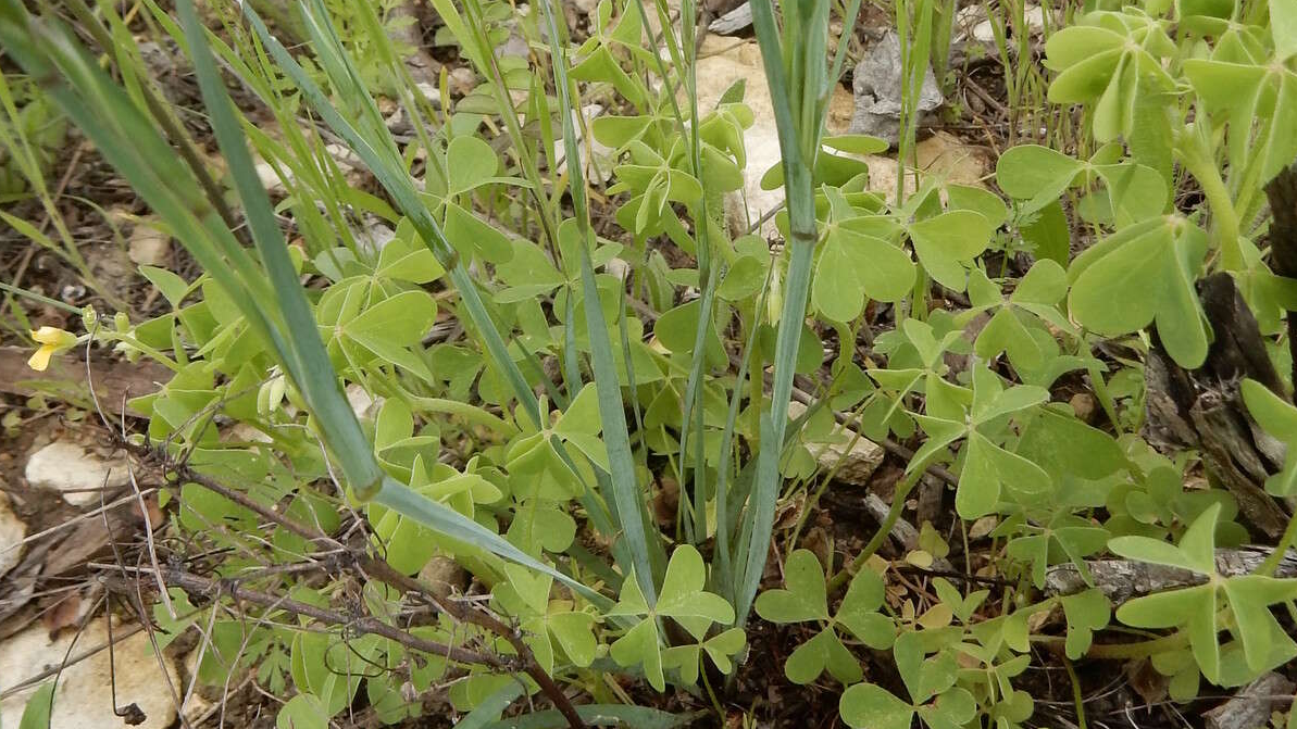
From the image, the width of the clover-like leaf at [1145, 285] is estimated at 0.5 in.
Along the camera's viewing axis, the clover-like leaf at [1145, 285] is 6.8 in out.
